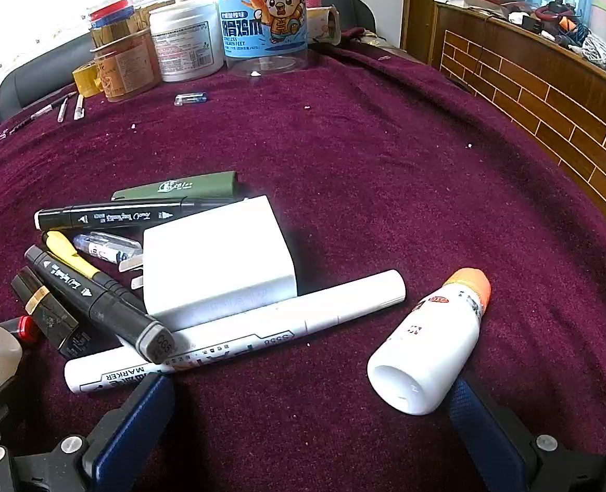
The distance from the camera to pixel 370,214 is 16.5 cm.
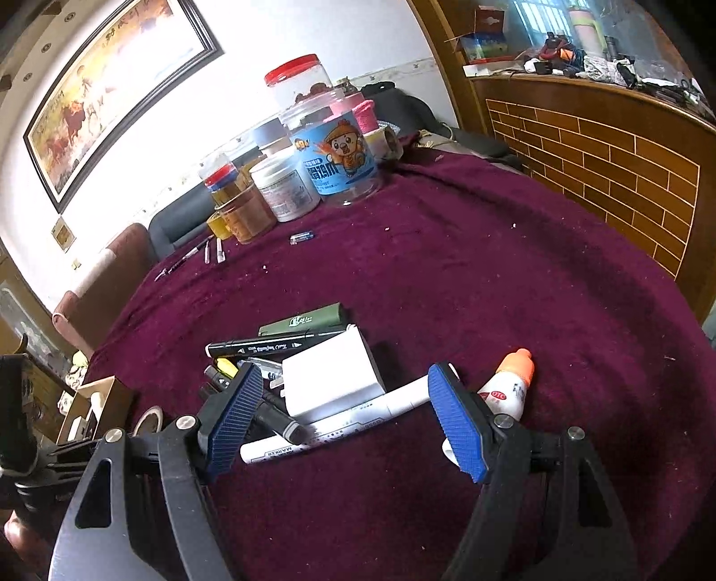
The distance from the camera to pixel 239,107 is 124.8 cm.
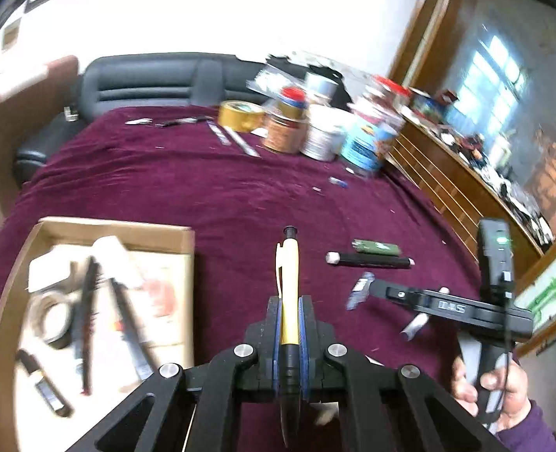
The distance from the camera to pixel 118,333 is 16.2 cm.
